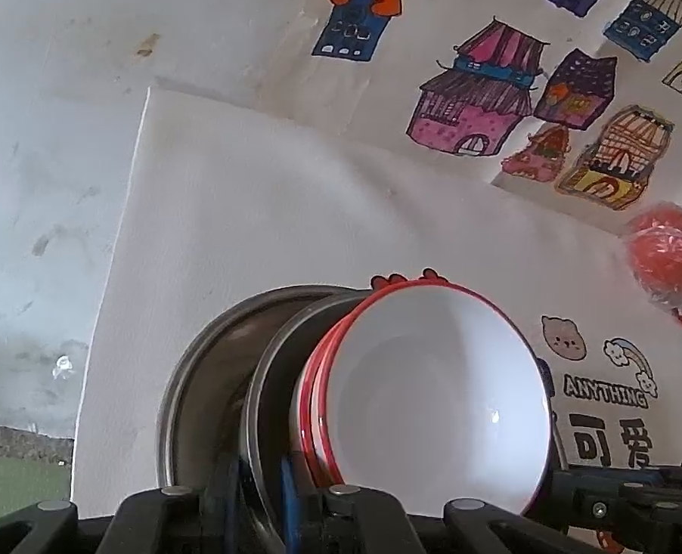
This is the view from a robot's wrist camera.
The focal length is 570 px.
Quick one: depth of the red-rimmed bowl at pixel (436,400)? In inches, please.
Estimated at 7.2 inches.

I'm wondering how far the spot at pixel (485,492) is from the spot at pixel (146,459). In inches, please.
Close to 4.9 inches.

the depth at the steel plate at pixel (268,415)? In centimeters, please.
The depth is 15.4 centimeters.

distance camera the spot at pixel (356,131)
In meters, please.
The depth is 0.381 meters.

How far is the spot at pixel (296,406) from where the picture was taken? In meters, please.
I'd estimate 0.156 meters.

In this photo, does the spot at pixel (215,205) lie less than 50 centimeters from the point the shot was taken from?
yes

